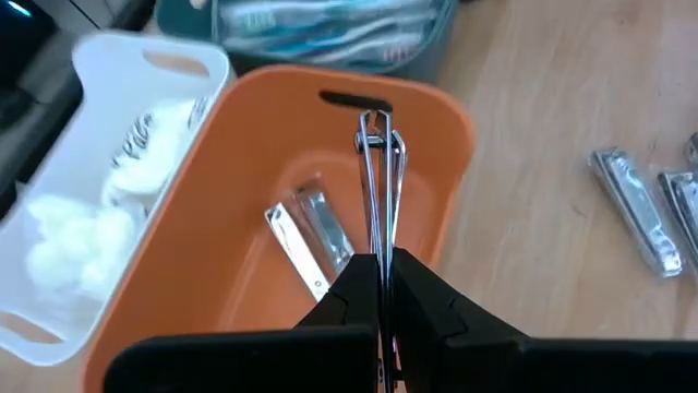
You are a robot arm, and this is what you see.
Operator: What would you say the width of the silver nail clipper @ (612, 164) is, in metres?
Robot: The silver nail clipper @ (612, 164) is roughly 0.019 m across.
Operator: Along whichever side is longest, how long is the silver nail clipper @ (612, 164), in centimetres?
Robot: From one end to the other, the silver nail clipper @ (612, 164) is roughly 8.2 cm.
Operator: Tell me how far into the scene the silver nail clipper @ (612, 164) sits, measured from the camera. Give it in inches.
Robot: Seen from the camera, the silver nail clipper @ (612, 164) lies at a depth of 8.6 in.
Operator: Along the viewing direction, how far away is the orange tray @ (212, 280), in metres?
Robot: From the viewpoint of this photo, the orange tray @ (212, 280) is 0.234 m away.
